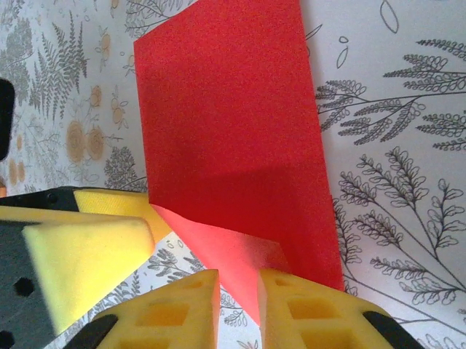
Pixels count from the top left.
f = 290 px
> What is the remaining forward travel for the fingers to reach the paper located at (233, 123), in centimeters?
6.9 centimeters.
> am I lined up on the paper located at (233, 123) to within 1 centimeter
No.
